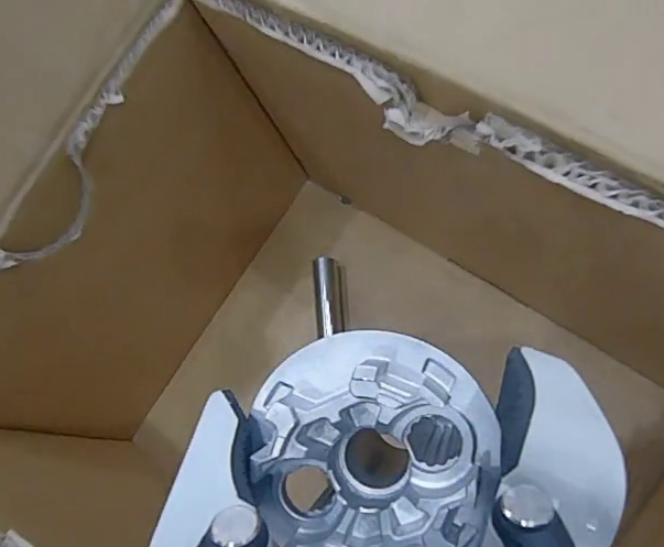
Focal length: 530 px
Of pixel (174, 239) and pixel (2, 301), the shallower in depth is pixel (2, 301).
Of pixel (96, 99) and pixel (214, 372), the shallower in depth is pixel (96, 99).
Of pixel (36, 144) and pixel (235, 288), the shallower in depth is pixel (36, 144).
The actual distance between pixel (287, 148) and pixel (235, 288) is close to 10.1 centimetres.
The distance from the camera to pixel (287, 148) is 36.3 centimetres.
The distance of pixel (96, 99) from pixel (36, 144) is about 3.1 centimetres.
